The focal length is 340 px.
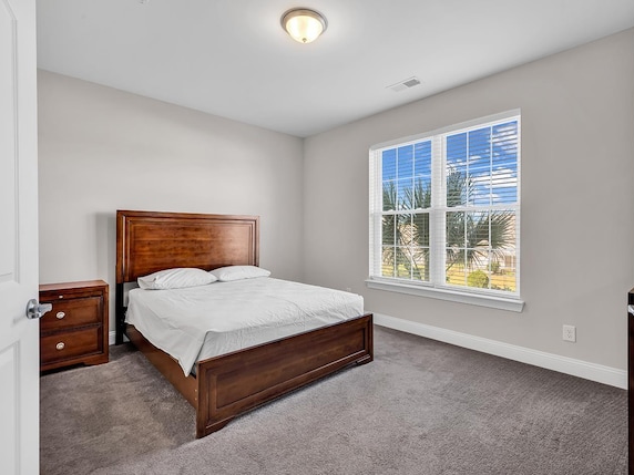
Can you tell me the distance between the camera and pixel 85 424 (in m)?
2.07

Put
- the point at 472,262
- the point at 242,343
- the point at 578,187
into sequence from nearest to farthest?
1. the point at 242,343
2. the point at 578,187
3. the point at 472,262

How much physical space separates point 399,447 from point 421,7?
8.77 ft

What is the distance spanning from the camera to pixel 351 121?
444 centimetres

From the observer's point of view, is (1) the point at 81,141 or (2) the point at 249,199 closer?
(1) the point at 81,141

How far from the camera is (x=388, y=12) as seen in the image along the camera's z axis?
7.41ft

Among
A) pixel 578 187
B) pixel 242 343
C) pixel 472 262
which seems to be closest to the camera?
pixel 242 343

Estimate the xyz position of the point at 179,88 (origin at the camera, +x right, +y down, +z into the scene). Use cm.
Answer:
(-139, -152, 350)

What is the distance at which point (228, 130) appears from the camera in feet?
14.5

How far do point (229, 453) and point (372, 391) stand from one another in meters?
1.09

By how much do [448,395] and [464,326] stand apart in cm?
112

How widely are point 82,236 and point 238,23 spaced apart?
8.19 feet

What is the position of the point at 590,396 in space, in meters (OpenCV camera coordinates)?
(1.89, 1.11, 2.29)

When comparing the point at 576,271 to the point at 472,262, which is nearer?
the point at 576,271

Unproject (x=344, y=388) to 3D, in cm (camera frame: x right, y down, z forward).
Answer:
(20, 112, 252)

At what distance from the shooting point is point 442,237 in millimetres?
3572

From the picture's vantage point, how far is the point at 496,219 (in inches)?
124

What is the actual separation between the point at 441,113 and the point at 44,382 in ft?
13.8

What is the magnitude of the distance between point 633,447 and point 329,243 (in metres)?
3.74

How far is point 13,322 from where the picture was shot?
1075 millimetres

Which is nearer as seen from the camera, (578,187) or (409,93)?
(578,187)

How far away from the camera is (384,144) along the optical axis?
161 inches

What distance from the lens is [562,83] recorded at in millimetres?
2679
